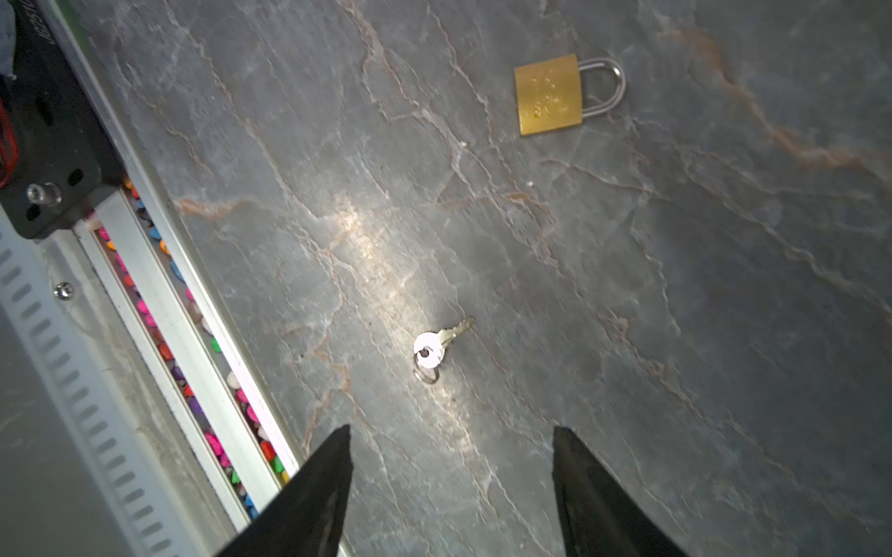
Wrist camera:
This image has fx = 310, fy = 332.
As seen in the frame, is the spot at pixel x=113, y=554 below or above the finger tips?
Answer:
below
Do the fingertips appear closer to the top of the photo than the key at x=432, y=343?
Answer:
no
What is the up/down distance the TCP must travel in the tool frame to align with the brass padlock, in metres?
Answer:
up by 0.093 metres
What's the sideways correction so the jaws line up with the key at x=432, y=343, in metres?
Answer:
left by 0.007 metres
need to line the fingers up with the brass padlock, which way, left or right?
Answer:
right
